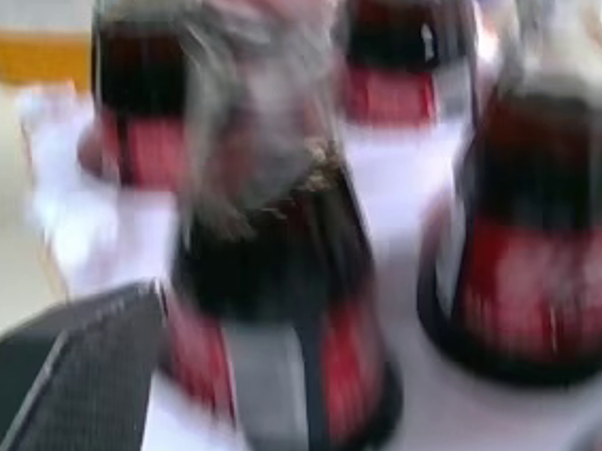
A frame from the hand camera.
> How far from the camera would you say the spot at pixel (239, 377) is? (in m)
0.185
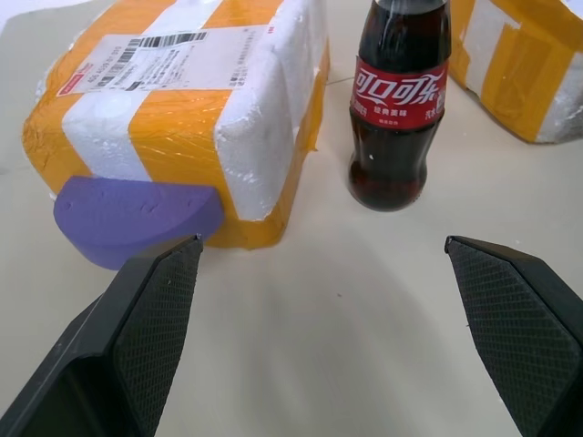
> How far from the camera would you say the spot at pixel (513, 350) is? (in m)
0.071
